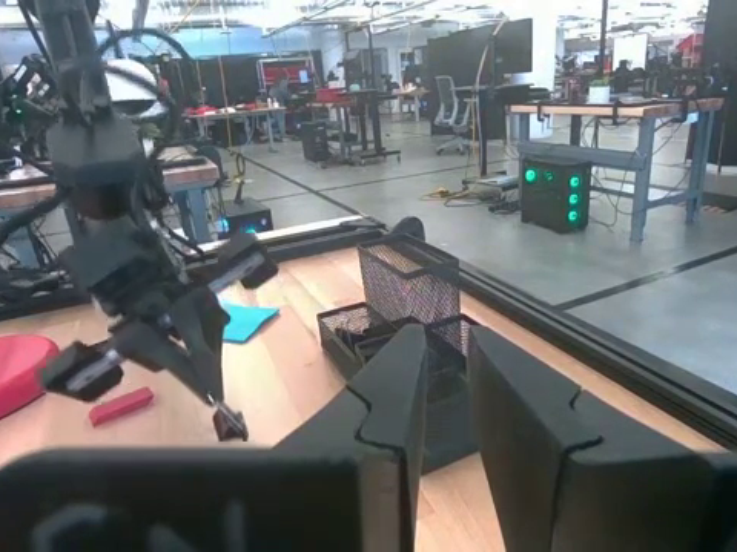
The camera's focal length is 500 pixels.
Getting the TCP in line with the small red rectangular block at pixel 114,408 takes 25.4 centimeters left and 19.9 centimeters down.
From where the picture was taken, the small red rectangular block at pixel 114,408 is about 42.0 centimeters away.
